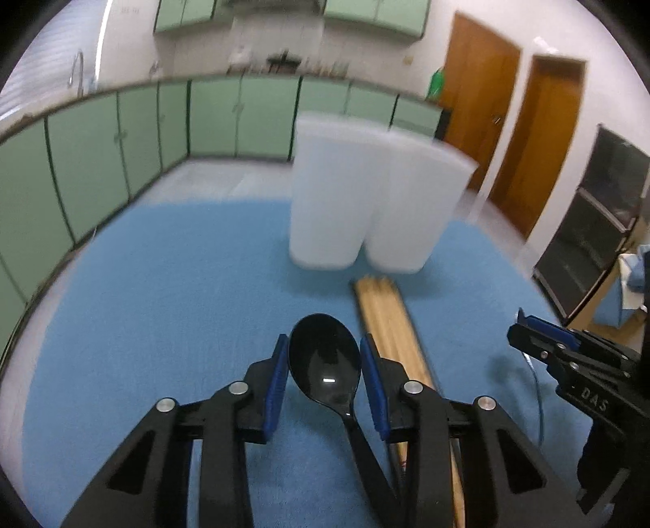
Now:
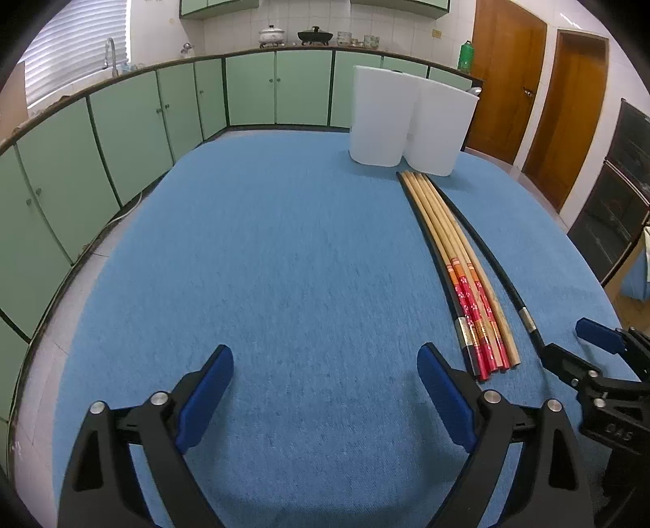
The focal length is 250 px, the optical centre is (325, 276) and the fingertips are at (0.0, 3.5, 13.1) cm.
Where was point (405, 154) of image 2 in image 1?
[365, 241]
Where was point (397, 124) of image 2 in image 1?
[356, 209]
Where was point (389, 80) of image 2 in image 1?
[349, 148]
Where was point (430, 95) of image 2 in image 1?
[406, 166]
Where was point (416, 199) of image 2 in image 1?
[372, 334]
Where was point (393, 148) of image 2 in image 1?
[348, 241]
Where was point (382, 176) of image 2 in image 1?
[329, 292]
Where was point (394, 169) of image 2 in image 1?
[347, 275]
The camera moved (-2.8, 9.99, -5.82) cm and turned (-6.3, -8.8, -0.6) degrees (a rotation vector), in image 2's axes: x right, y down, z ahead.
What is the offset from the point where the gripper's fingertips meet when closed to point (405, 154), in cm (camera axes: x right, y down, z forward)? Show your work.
Match in image 1: (365, 241)
Lens distortion: too large to triangulate
Depth ≈ 28.6 cm
Right of the camera ≈ 10.5 cm
Down from the camera ≈ -15.9 cm
From the fingertips = (right, down, depth) − fingertips = (10.5, -15.9, 28.6) − (0.0, 3.5, 13.1) = (10.5, -19.4, 15.5) cm
Is that point where the fingertips would close? no
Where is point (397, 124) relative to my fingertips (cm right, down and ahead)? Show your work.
Match in image 1: (356, 209)
Lens distortion: too large to triangulate
Depth ≈ 23.5 cm
Right of the camera ≈ 8.2 cm
Down from the camera ≈ -17.2 cm
From the fingertips = (right, down, depth) − fingertips = (8.2, -17.2, 23.5) − (0.0, 3.5, 13.1) = (8.2, -20.7, 10.4) cm
Is that point where the fingertips would close? no
